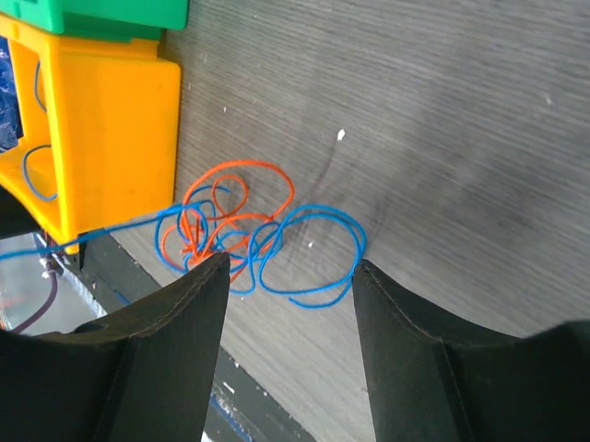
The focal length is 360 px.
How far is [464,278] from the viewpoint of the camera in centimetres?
15.2

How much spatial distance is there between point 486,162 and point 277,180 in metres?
0.11

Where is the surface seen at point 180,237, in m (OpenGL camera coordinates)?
(-0.089, -0.013, -0.275)

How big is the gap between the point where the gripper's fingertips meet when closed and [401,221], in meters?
0.06

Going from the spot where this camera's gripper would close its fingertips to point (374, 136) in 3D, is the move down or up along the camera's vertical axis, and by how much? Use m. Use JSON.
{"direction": "up", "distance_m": 0.055}

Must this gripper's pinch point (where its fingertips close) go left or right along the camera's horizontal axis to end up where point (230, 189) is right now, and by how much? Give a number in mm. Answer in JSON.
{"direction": "left", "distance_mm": 39}

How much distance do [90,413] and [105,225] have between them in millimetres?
194

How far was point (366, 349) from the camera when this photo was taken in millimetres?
120

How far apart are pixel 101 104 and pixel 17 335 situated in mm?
185

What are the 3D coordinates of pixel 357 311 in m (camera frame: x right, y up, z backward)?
(0.023, -0.035, -0.138)

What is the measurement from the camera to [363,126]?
6.41 inches

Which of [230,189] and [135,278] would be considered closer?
[230,189]

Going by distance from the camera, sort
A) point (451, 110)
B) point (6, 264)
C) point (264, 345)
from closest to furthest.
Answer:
point (451, 110)
point (264, 345)
point (6, 264)

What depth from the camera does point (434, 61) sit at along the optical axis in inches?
5.45

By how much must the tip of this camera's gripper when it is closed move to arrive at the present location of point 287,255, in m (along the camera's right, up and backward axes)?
(-0.003, -0.002, -0.063)

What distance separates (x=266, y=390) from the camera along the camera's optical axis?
10.13 inches

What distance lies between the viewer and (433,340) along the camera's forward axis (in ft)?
0.21

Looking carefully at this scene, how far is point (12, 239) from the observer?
22.38 inches

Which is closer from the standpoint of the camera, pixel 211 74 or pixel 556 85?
pixel 556 85

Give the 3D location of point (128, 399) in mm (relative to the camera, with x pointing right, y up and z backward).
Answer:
(-29, -31, -63)

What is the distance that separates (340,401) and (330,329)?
48 mm

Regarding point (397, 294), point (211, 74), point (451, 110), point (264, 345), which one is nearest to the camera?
point (397, 294)

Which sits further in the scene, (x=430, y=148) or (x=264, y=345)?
(x=264, y=345)

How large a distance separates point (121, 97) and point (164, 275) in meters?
0.16

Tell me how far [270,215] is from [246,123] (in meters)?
0.06

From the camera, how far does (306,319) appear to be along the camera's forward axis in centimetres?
21.6

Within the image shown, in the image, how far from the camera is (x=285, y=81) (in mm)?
183
